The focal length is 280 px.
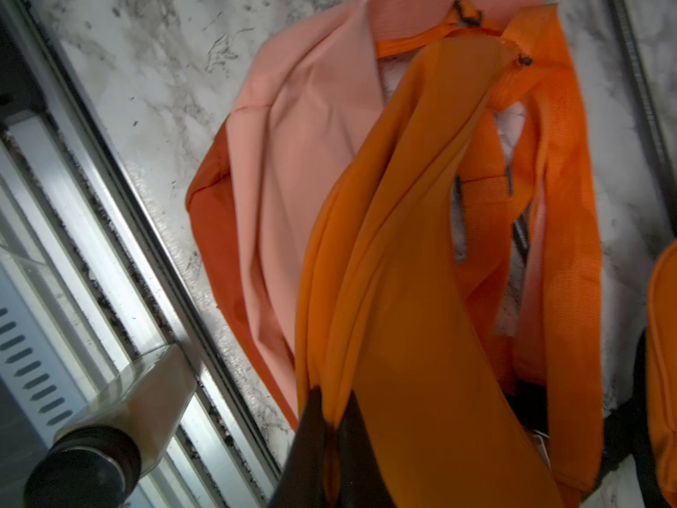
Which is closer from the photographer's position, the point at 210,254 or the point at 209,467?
the point at 210,254

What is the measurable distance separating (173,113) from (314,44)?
126mm

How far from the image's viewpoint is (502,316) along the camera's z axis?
0.284m

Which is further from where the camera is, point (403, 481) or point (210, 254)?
point (210, 254)

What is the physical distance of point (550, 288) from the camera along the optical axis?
0.783 ft

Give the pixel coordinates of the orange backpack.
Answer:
(398,272)

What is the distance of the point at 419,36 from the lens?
0.732 feet

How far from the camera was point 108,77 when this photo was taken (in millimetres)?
208

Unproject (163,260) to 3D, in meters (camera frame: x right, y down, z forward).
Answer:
(-0.142, 0.005, 0.227)

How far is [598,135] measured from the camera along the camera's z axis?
315 millimetres

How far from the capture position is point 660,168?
1.111ft

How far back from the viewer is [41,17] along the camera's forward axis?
7.73 inches

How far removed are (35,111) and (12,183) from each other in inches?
2.02

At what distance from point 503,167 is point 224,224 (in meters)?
0.236

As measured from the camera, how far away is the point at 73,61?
203 millimetres

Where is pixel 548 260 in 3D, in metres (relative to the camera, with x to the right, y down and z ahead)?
(0.180, 0.005, 0.248)

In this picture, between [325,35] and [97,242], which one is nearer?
[325,35]

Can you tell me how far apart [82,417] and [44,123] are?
0.194 metres
